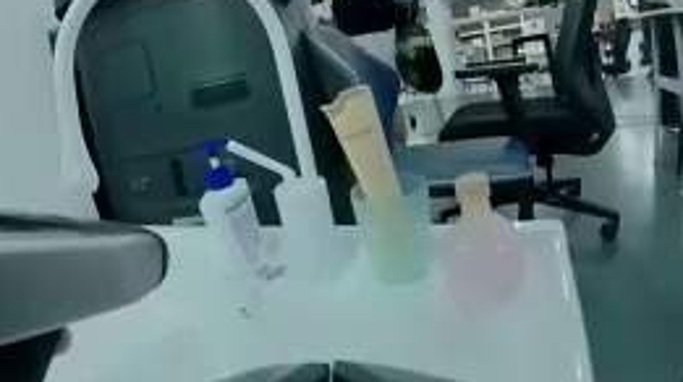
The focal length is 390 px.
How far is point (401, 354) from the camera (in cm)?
29.8
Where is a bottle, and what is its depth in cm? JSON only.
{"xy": [482, 252], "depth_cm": 32.4}
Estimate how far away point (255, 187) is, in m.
0.788
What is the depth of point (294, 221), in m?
0.399
